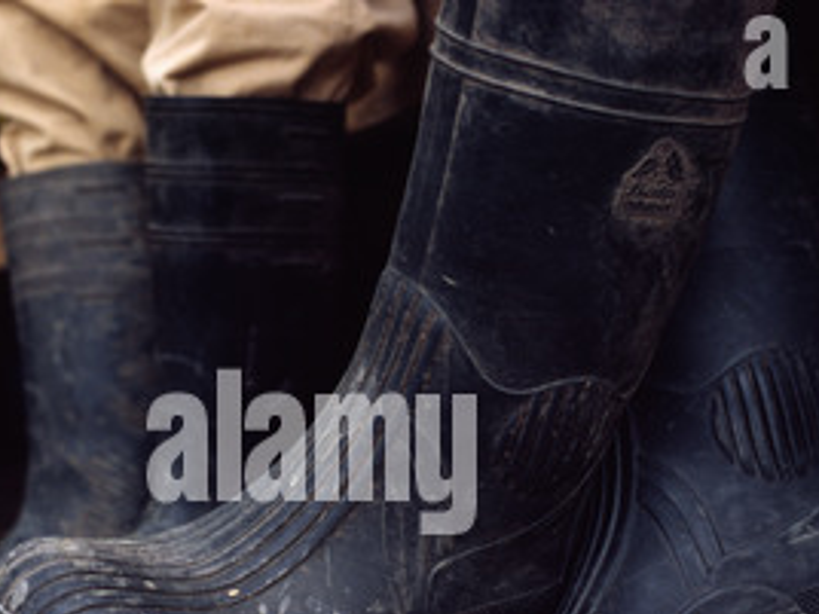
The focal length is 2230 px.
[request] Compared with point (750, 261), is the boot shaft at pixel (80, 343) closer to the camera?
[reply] no
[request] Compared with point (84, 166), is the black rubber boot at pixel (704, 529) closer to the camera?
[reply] yes
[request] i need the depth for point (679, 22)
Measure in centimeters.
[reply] 95.8 centimeters
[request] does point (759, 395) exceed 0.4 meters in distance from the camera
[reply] yes
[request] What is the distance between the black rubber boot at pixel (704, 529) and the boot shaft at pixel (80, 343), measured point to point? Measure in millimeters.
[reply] 413 millimeters
